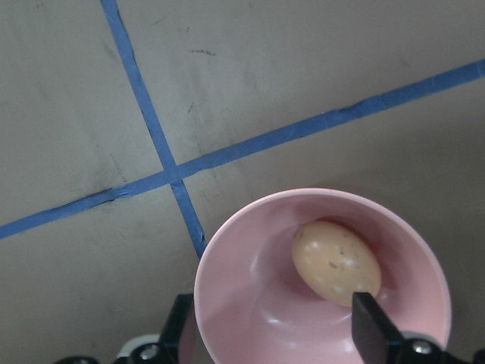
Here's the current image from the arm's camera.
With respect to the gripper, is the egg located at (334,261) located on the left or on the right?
right
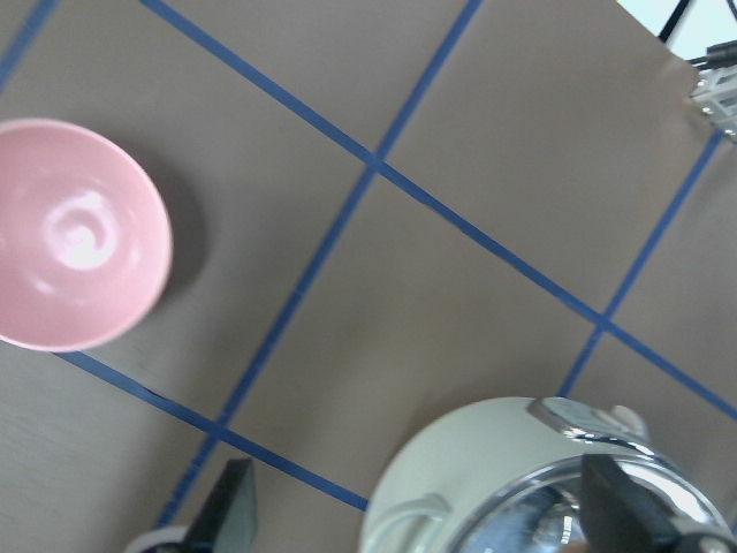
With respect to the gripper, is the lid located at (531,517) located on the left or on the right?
right
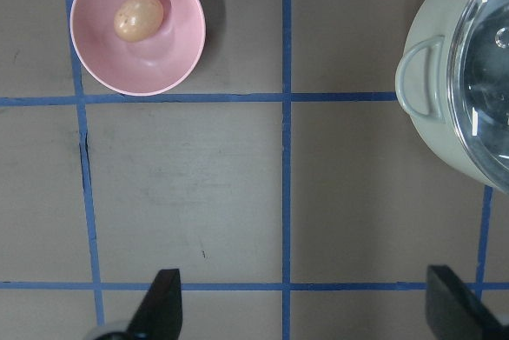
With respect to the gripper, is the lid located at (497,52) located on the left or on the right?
right
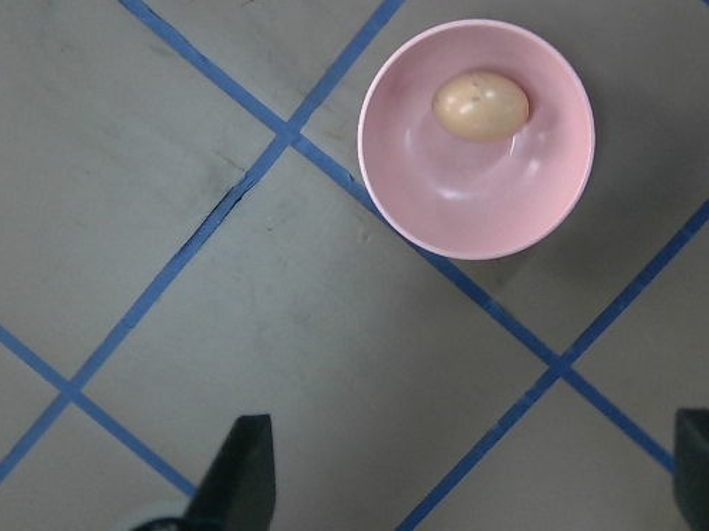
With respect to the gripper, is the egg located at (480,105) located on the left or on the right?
right
